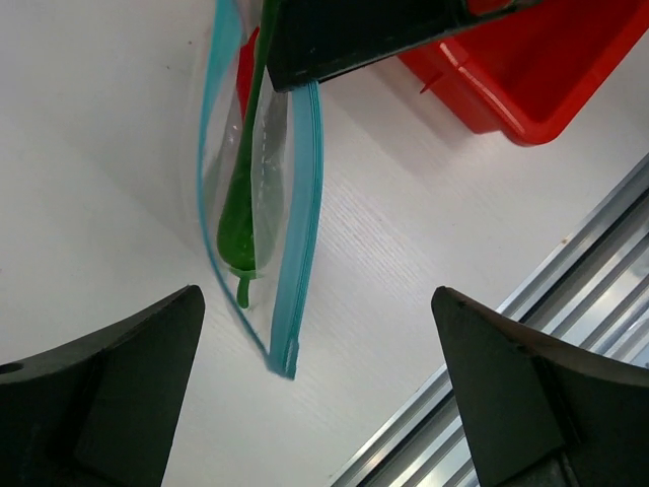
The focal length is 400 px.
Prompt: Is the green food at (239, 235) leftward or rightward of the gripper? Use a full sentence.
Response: For alignment with the green food at (239, 235), the direction of travel is left.

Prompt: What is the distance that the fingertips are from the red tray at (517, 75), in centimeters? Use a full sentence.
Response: The separation between the fingertips and the red tray at (517, 75) measures 26.8 centimeters.

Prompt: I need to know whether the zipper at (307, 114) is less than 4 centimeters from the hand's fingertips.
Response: No

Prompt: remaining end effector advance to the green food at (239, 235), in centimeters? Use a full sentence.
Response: The forward offset of the green food at (239, 235) from the gripper's fingertips along the gripper's pointing direction is 4.5 centimeters.

